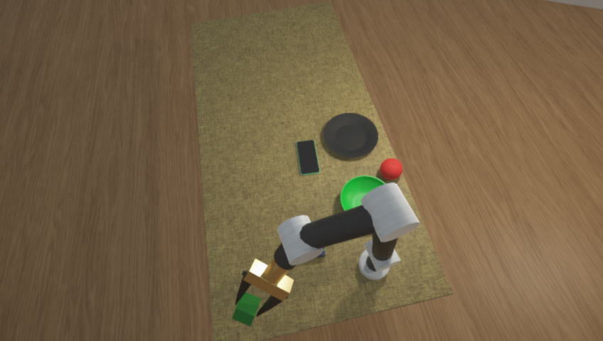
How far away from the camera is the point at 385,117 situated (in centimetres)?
214.0

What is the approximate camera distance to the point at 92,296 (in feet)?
5.39

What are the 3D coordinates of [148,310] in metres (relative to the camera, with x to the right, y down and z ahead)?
(-0.764, 0.700, 1.604)

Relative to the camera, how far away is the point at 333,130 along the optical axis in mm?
1249

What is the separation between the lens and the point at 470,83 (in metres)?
2.26

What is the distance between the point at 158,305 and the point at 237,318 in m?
1.02

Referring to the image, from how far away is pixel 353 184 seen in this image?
3.656 ft

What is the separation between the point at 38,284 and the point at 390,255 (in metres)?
1.87

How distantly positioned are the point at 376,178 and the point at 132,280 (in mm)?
1391

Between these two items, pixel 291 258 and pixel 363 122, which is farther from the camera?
pixel 363 122

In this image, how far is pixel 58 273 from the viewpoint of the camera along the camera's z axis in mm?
1704

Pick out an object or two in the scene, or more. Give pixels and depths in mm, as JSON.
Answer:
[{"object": "plate", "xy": [350, 135], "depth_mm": 1241}, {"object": "phone", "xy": [307, 158], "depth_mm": 1192}, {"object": "block", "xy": [247, 309], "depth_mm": 796}]

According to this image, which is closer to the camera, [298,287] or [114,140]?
[298,287]

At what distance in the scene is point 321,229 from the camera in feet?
1.95

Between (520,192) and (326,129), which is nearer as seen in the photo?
(326,129)

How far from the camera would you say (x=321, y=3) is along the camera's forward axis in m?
1.65

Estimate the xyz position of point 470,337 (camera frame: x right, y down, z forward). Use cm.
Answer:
(79.3, 78.6, 150.4)

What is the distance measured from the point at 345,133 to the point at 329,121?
0.08m
